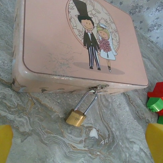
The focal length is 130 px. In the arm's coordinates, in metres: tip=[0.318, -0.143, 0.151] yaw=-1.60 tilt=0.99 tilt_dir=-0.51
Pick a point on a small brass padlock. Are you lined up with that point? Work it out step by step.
Small brass padlock: at (75, 117)
Where the gripper would land, going straight down: (26, 134)
Offset right in the image: about 0.073 m
Offset up in the image: about 0.027 m
Image right, in the arm's axes = (cos(yaw), sin(yaw)) = (cos(-1.60), sin(-1.60)) = (-0.029, -1.000)
Image up, in the arm's axes = (-sin(yaw), cos(yaw)) = (1.000, -0.029)
Move = offset right * image right + offset up * image up = 0.073 * (-0.029, -1.000) + 0.027 * (1.000, -0.029) = (0.025, -0.074) m
Goal = tip + move = (0.318, -0.143) + (0.025, -0.074) = (0.343, -0.217) m
Length of the move = sqrt(0.025^2 + (-0.074)^2) = 0.078 m
Lined up (within 0.02 m)? 0.078 >= 0.02, so no
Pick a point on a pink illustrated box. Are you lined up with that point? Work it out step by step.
Pink illustrated box: at (67, 40)
Where the gripper would land, going straight down: (26, 134)
Offset right in the image: about 0.015 m
Offset up in the image: about 0.116 m
Image right, in the arm's axes = (cos(yaw), sin(yaw)) = (cos(-1.60), sin(-1.60)) = (-0.029, -1.000)
Image up, in the arm's axes = (-sin(yaw), cos(yaw)) = (1.000, -0.029)
Move = offset right * image right + offset up * image up = 0.015 * (-0.029, -1.000) + 0.116 * (1.000, -0.029) = (0.116, -0.018) m
Goal = tip + move = (0.318, -0.143) + (0.116, -0.018) = (0.434, -0.161) m
Length of the move = sqrt(0.116^2 + (-0.018)^2) = 0.117 m
Lined up (within 0.02 m)? 0.117 >= 0.02, so no
